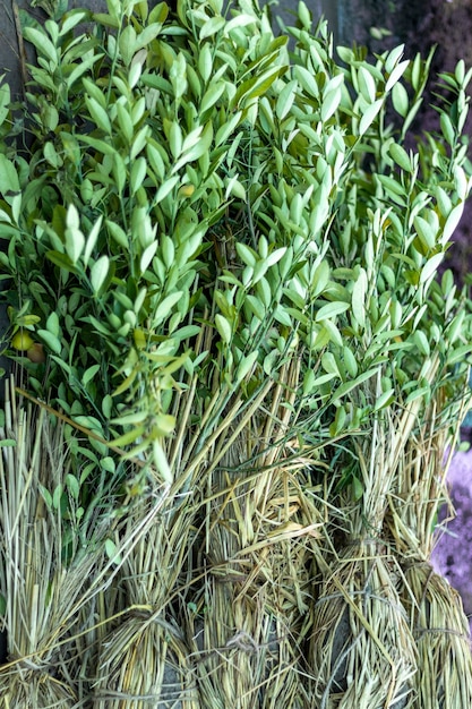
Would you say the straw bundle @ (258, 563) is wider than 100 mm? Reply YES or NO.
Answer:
YES
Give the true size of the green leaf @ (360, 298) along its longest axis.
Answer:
about 64 mm
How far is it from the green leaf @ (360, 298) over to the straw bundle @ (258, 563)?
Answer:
about 314 mm
